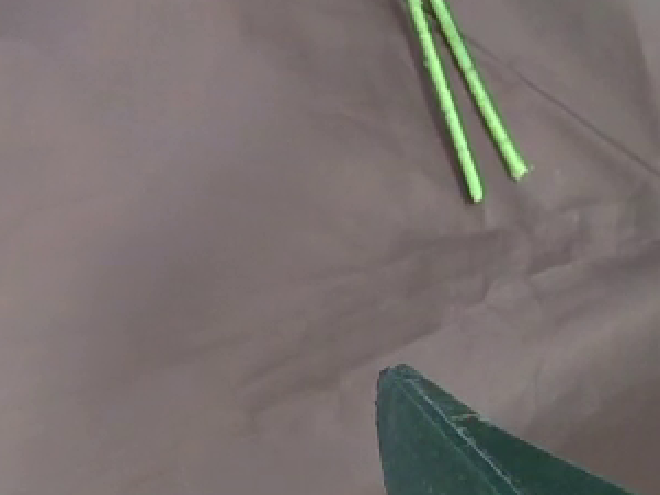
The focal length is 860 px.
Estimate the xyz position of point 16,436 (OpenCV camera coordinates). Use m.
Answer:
(-0.129, 0.078, 0.338)

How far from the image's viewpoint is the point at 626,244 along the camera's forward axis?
41.6cm

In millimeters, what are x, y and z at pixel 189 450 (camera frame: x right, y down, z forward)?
(-60, 86, 358)

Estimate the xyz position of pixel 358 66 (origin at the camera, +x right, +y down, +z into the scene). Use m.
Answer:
(0.011, -0.078, 0.382)

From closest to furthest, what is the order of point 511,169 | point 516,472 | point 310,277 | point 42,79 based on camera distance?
point 516,472 < point 42,79 < point 310,277 < point 511,169

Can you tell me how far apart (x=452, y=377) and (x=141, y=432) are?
0.457 ft

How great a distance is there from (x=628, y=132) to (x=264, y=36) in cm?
17.5

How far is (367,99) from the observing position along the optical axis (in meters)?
0.383

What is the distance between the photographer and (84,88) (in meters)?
0.348

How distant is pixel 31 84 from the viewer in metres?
0.342

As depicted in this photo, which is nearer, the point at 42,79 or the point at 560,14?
the point at 42,79

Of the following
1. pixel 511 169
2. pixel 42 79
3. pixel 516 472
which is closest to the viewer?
pixel 516 472

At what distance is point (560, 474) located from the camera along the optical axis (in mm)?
98

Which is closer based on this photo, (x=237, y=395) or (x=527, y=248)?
(x=237, y=395)

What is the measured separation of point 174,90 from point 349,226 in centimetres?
9.5

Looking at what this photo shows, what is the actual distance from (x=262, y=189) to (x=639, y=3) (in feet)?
0.648

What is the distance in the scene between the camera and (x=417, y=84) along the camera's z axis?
390mm

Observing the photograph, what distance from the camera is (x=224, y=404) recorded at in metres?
0.362

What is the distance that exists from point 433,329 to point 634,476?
4.67 inches

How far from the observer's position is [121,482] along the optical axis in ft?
1.146

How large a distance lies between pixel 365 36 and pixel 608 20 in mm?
116

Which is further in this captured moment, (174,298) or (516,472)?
(174,298)

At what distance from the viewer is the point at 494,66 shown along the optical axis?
0.400 meters
